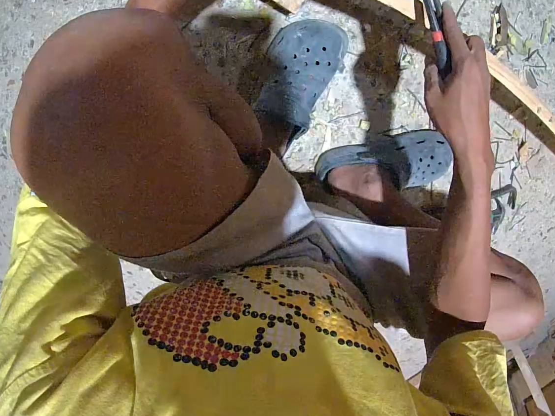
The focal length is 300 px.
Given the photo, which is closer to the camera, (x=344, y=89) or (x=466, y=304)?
(x=466, y=304)

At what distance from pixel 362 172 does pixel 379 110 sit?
0.447 ft

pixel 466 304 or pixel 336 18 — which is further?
pixel 336 18

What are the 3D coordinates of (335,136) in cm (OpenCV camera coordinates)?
(11.7, -14.2, 58.7)

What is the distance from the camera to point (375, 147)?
575 mm

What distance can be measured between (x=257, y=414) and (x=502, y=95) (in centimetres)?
75.1

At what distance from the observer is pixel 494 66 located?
0.31 m

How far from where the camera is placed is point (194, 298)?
0.23 meters

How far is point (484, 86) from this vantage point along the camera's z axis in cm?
24.3

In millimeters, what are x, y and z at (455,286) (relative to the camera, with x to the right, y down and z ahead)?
(211, 96, 308)

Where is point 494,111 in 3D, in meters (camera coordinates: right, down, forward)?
(0.501, -0.217, 0.541)

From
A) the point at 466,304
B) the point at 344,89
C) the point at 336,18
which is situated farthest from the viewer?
the point at 344,89

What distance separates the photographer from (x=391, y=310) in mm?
417

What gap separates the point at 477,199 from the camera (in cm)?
27.5

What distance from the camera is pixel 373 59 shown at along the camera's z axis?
0.49 m

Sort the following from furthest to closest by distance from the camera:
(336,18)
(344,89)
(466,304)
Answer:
(344,89) → (336,18) → (466,304)

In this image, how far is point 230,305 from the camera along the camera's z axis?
231 mm

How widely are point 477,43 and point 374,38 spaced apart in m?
0.25

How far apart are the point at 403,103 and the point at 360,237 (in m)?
0.30

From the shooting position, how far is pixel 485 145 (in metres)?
0.26

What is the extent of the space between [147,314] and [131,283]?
2.282ft

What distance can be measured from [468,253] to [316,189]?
1.297ft
